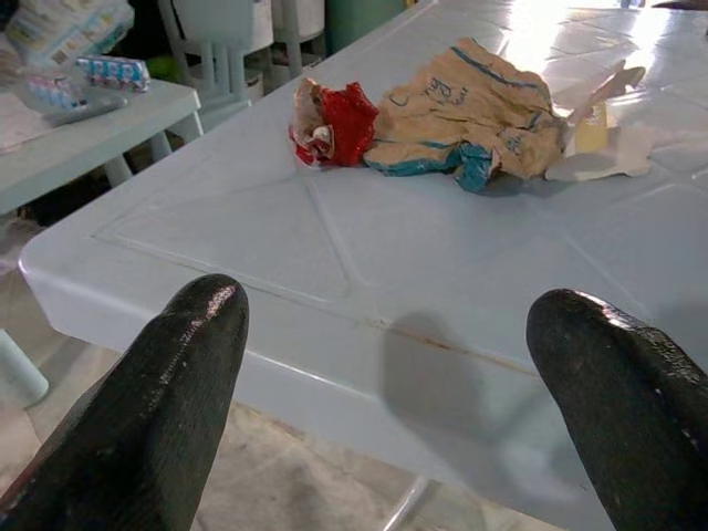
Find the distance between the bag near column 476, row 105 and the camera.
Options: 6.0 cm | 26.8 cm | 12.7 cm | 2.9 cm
26.8 cm
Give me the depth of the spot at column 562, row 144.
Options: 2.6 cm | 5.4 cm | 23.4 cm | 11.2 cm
23.4 cm
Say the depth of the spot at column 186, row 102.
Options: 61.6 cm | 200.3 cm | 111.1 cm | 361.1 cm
111.1 cm
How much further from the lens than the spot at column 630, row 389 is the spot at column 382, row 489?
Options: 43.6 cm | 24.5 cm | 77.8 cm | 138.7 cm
77.8 cm
